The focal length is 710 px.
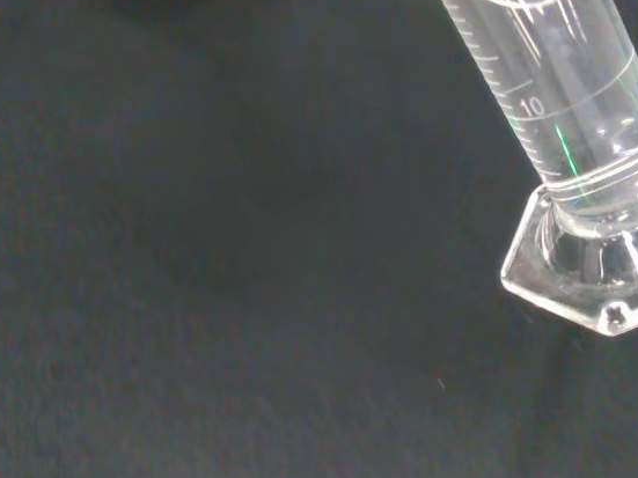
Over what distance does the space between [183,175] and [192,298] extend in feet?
0.147

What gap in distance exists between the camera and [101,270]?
0.254 m

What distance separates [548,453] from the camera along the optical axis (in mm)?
244

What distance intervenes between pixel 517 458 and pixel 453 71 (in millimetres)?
137

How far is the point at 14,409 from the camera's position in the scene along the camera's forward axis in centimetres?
25.0

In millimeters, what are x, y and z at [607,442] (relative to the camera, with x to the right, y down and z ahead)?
(97, 69, 244)

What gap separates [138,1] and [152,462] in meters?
0.167

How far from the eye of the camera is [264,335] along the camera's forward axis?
0.821 feet

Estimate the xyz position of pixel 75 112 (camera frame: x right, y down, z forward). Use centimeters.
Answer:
(-9.0, -4.7, 26.0)

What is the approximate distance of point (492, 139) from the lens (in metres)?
0.253

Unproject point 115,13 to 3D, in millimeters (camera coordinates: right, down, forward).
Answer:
(-76, -84, 263)

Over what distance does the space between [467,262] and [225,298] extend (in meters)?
0.087

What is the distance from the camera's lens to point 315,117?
0.842 ft

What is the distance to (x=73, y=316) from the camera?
25.3 cm

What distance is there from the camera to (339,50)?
0.848 ft

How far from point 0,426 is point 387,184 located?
0.530 feet

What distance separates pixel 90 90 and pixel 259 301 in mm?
100

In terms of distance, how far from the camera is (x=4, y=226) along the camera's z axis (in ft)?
0.841
